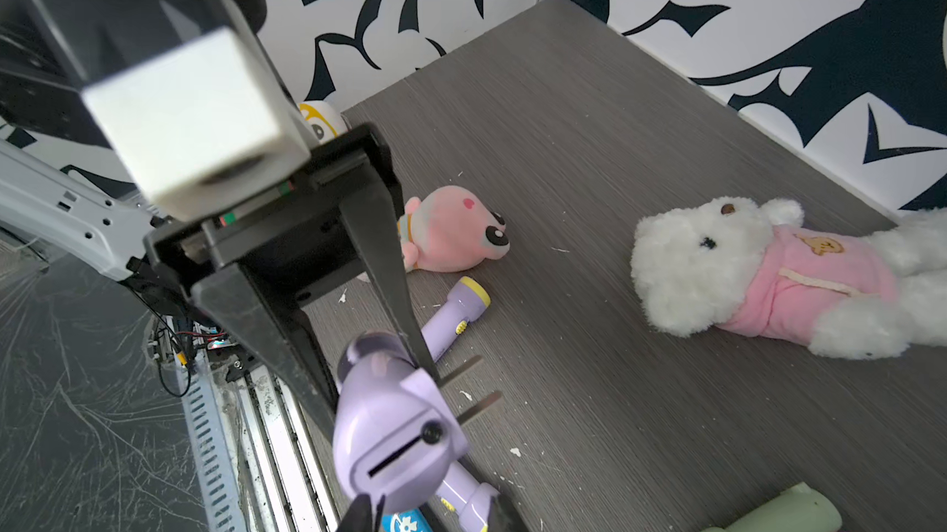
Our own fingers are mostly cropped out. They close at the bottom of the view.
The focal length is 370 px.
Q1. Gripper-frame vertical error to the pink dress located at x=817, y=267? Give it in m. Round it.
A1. 0.03 down

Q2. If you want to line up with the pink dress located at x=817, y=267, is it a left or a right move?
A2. right

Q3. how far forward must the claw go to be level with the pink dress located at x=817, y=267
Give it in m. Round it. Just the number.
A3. 0.24

